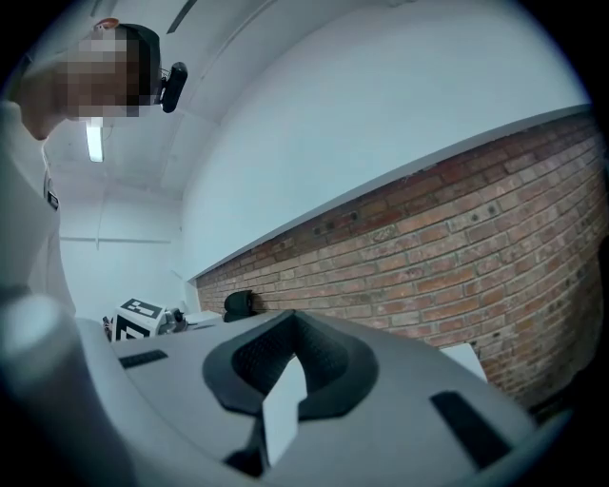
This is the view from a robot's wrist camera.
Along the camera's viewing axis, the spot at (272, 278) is eight hundred fifty-seven millimetres out.
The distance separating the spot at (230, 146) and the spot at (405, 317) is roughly one thousand five hundred sixty-nine millimetres.
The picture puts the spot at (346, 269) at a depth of five hundred ninety-nine millimetres.
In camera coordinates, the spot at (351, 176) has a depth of four hundred fifty-five millimetres.
